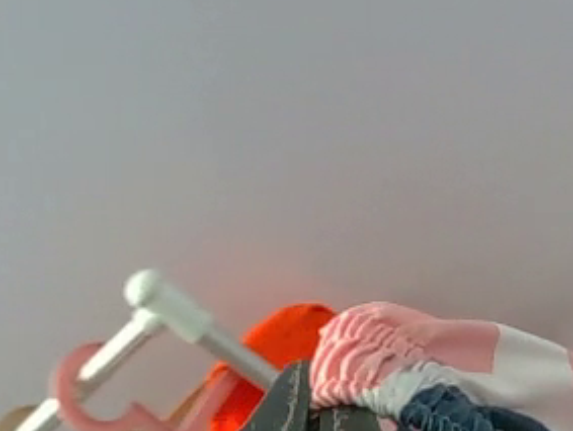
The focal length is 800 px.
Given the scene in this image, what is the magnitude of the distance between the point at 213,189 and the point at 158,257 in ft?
0.311

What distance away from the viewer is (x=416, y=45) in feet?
2.307

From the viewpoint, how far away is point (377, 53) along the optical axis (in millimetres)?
708

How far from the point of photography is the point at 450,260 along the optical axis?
80.1 centimetres

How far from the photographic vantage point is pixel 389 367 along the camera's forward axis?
13.1 centimetres

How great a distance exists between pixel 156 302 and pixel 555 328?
46.4 cm

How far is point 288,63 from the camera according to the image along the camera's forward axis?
712mm

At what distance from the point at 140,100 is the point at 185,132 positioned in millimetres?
48

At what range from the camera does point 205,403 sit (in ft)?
2.212

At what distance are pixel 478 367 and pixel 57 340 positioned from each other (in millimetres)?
755

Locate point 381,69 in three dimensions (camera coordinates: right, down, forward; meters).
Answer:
(0.085, -0.128, 0.715)

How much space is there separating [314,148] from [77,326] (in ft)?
1.020

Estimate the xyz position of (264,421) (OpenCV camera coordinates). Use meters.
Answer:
(-0.003, 0.029, 0.109)

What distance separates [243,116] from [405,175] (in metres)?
0.162

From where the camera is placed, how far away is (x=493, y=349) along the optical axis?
148mm

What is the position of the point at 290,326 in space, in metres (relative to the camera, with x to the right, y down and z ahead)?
(0.005, 0.107, 0.755)

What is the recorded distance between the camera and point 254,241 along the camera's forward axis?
0.798 meters

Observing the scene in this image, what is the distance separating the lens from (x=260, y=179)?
766 millimetres
